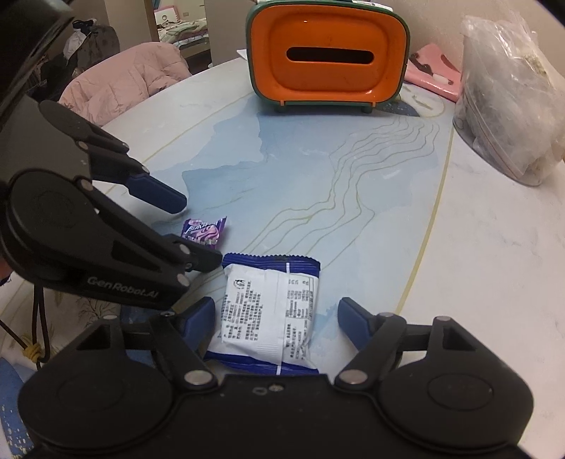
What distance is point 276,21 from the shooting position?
0.20 meters

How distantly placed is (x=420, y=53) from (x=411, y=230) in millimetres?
561

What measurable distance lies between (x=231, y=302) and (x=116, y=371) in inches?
4.00

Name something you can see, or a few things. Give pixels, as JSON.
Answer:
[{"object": "clear plastic bag", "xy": [509, 95]}]

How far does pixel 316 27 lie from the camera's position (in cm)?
21.1

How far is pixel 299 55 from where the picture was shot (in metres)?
0.24

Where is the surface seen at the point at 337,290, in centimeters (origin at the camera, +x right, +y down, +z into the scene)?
(4.0, 3.4, 17.2)

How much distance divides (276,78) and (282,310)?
25.8 centimetres

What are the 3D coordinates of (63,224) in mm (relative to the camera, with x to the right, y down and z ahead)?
(-75, -6, 69)

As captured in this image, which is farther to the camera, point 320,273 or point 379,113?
point 379,113

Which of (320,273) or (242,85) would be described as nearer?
(320,273)

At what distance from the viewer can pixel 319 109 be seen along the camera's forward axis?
315 mm

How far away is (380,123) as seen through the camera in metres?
0.30

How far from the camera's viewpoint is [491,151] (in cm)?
24.7

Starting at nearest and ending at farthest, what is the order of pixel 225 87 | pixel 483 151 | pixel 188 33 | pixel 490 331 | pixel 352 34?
pixel 490 331 < pixel 352 34 < pixel 483 151 < pixel 225 87 < pixel 188 33

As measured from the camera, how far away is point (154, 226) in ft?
0.69

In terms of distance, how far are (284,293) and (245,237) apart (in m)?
0.06

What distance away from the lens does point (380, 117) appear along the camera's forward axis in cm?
30.6
